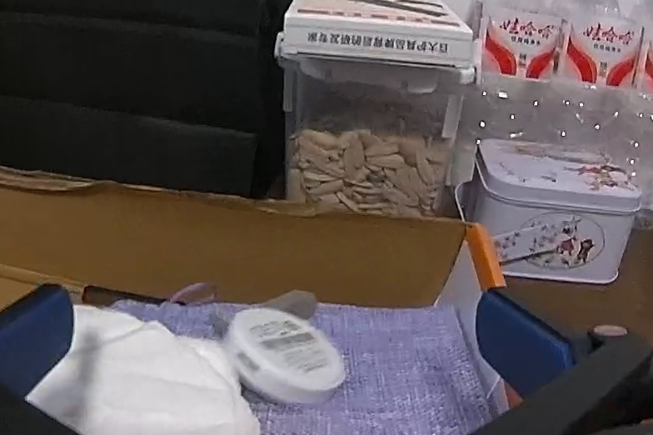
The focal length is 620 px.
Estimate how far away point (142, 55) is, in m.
0.389
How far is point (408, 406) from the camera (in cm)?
17.2
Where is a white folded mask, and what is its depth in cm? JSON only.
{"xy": [160, 385], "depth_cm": 16.1}
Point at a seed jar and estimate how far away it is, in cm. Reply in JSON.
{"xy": [368, 143], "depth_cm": 35.9}
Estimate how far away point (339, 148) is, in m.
0.365
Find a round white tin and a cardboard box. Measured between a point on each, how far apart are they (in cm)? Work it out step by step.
Round white tin: at (289, 356), depth ≈ 18.1 cm
Cardboard box: at (193, 235), depth ≈ 28.9 cm
Gap in the image plane ≈ 4.8 cm
Depth gap = 28.9 − 18.1 = 10.8 cm
Total distance = √(gap in the image plane² + depth gap²) = √(4.8² + 10.8²) = 11.8 cm
